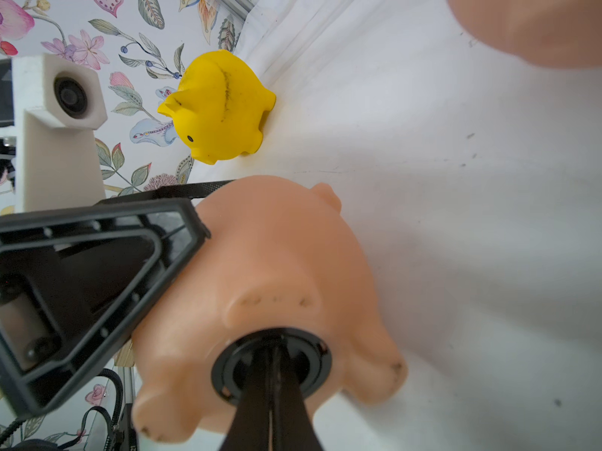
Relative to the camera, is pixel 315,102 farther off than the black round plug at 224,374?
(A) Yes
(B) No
A
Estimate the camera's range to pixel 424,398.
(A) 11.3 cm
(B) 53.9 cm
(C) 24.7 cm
A
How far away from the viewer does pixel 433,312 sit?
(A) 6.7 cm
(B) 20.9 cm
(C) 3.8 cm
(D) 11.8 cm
D
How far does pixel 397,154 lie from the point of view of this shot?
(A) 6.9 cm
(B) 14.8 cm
B
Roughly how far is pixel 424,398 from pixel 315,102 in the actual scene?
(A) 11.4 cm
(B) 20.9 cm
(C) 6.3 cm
B
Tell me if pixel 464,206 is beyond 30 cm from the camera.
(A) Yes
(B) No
B
